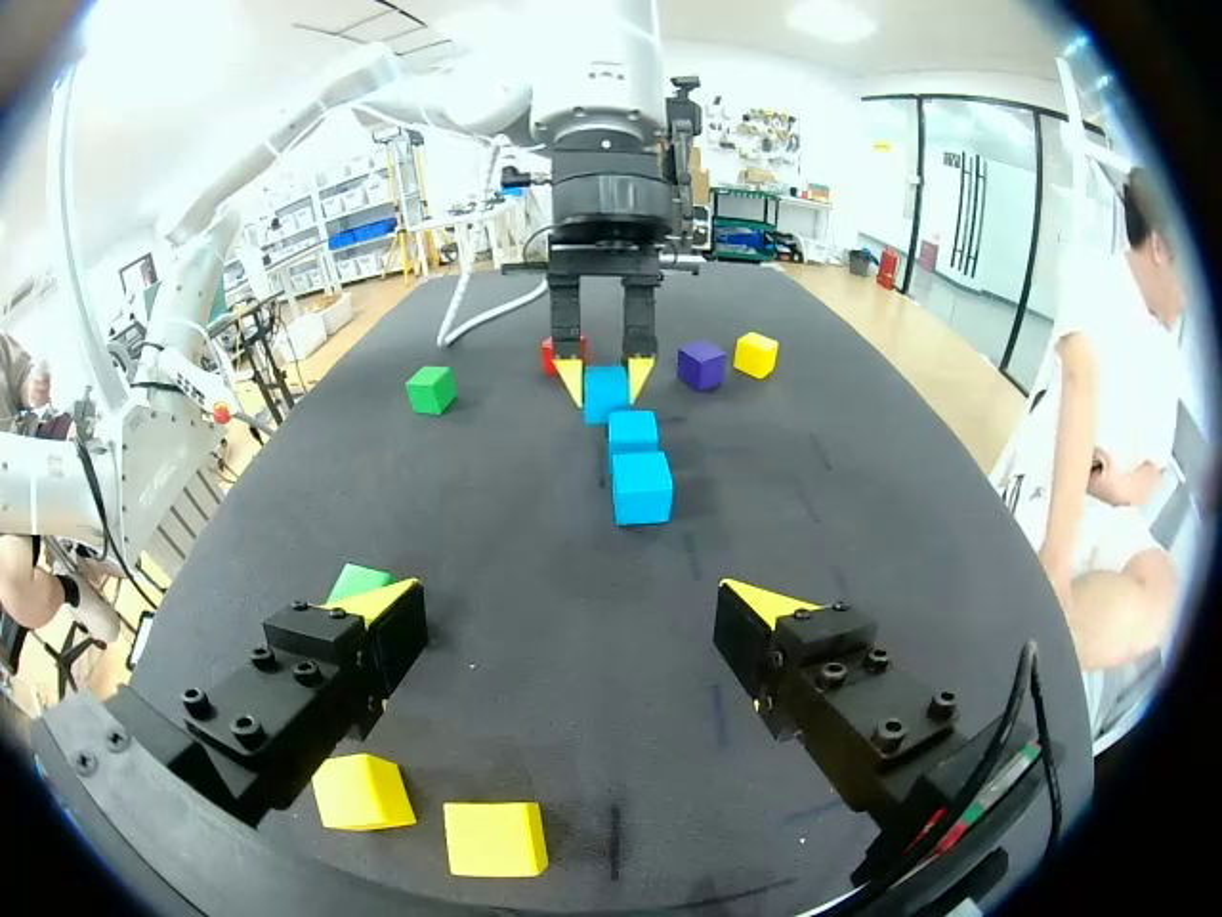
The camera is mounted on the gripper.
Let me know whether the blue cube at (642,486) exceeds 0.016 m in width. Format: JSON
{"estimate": true}
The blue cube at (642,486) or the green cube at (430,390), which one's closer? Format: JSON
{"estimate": "blue cube"}
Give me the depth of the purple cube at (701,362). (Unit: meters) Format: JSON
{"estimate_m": 0.317}
